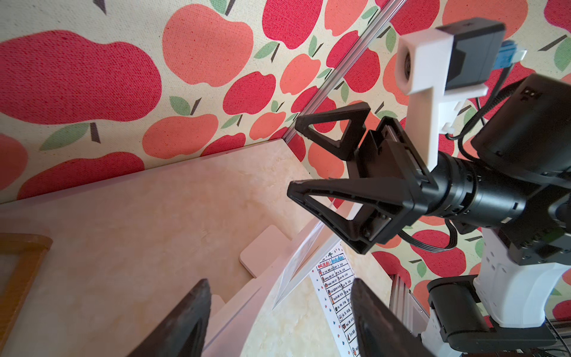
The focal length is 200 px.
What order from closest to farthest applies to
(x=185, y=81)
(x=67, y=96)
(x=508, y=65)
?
(x=508, y=65)
(x=67, y=96)
(x=185, y=81)

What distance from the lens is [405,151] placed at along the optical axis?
0.151m

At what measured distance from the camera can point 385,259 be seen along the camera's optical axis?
849mm

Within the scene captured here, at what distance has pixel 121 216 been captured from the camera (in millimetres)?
370

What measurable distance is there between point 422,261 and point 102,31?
104.2cm

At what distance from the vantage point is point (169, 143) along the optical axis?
1.509ft

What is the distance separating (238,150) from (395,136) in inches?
22.46

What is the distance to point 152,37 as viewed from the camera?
11.12 inches

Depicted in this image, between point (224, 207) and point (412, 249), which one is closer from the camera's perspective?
point (224, 207)

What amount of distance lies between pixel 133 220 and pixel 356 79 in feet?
2.592

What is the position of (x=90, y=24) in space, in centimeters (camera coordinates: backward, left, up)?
(-23.0, 22.0, 16.3)

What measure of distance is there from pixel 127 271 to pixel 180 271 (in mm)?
81

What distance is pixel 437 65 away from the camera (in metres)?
0.112

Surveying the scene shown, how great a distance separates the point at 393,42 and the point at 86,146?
85.4cm

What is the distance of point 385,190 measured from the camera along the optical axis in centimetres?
12.6

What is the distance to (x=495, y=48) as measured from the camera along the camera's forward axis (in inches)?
4.02

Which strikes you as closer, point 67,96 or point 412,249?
point 67,96

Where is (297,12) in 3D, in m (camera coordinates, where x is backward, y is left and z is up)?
(-0.439, -0.035, 0.334)

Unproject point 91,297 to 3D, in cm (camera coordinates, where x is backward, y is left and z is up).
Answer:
(-29.2, 27.9, -16.7)

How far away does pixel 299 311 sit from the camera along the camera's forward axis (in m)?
0.478

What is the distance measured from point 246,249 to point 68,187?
1.163 ft

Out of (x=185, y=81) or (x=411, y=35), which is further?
(x=185, y=81)

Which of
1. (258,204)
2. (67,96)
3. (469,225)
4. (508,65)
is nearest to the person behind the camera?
(508,65)
